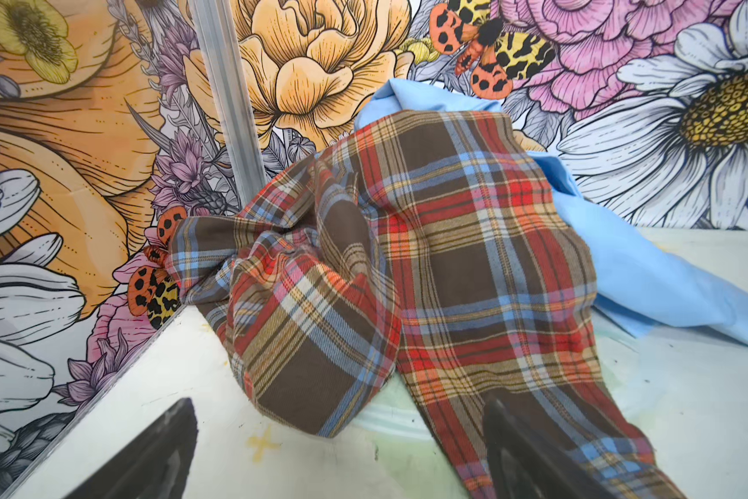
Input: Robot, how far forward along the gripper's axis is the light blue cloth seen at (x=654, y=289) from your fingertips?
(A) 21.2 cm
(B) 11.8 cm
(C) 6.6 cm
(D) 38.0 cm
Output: (B)
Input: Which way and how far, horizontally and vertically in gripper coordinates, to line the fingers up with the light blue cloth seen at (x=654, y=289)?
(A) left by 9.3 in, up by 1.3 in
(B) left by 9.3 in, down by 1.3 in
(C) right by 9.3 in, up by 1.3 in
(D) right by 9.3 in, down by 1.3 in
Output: (D)
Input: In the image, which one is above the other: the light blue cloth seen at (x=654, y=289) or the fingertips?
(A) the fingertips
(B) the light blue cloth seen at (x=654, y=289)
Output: (B)
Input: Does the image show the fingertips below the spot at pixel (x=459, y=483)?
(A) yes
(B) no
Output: (B)
